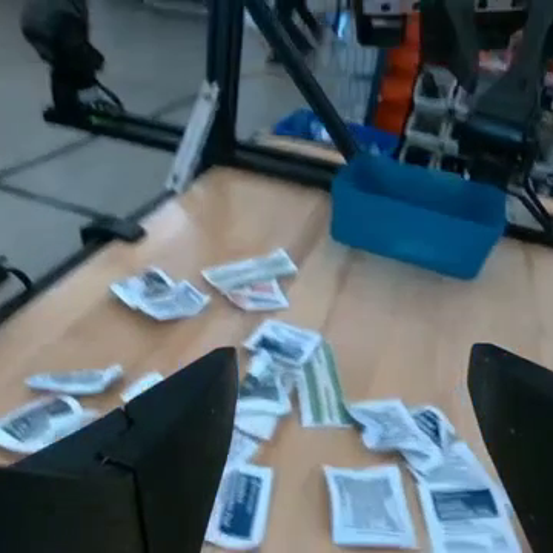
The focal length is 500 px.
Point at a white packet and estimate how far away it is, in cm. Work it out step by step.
Position in the image: (370, 513)
Edges: (331, 506), (407, 506)
Size in the image = 407 - 331 = 76 px
Physical size ≈ 4.6 cm
Distance = focal length · physical size / size in the image = 500 · 4.6 / 76 = 30.3 cm
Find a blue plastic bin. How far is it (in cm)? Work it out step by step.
Position in the image: (418, 215)
Edges: (332, 189), (497, 238)
Size in the image = √((497 - 332)² + (238 - 189)²) = 172 px
Physical size ≈ 17.4 cm
Distance = focal length · physical size / size in the image = 500 · 17.4 / 172 = 50.6 cm
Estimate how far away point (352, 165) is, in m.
0.59
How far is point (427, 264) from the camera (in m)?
0.53
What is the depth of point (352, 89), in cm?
256.7
